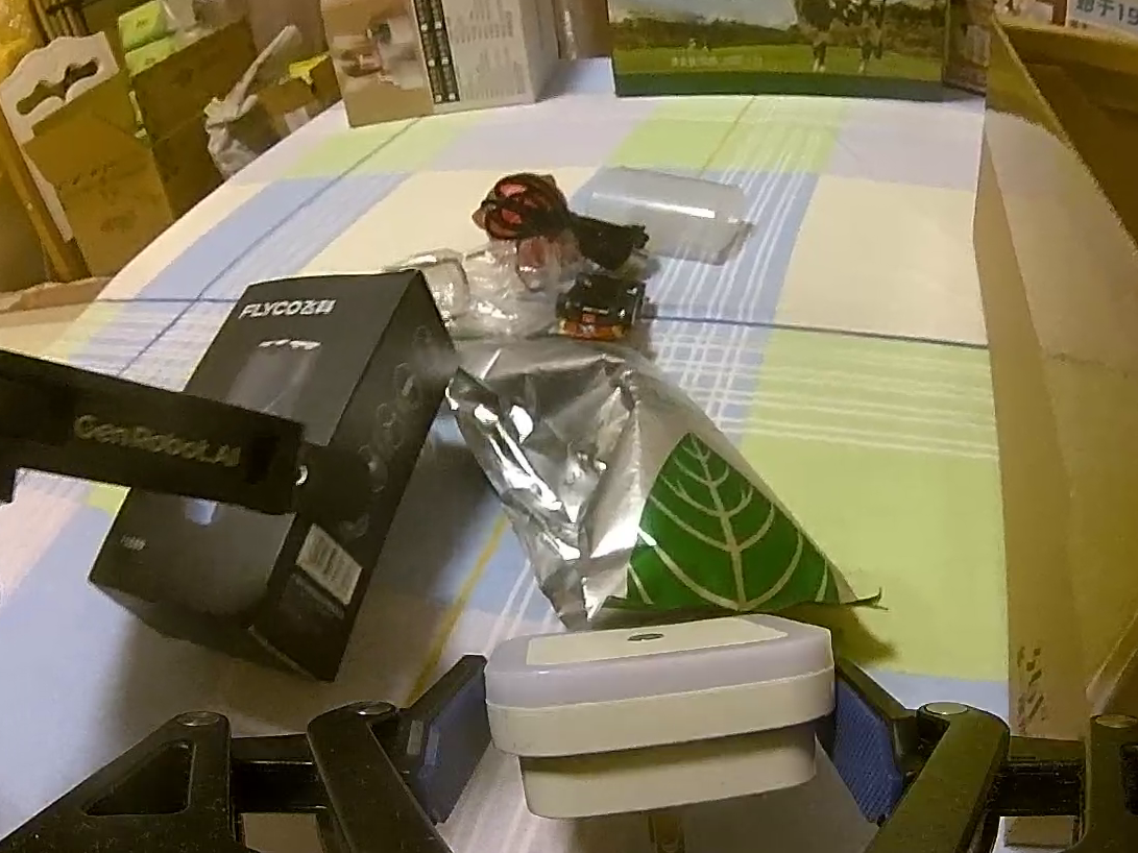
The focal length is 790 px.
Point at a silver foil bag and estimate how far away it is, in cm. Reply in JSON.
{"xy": [637, 510], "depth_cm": 20.9}
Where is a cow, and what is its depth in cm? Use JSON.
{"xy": [817, 6], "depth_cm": 51.7}
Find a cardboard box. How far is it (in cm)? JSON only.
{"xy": [446, 34], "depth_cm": 56.3}
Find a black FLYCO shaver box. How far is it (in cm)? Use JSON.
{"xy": [354, 360], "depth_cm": 23.4}
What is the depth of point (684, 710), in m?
0.114
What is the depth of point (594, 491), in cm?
23.1
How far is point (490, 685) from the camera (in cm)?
11.3
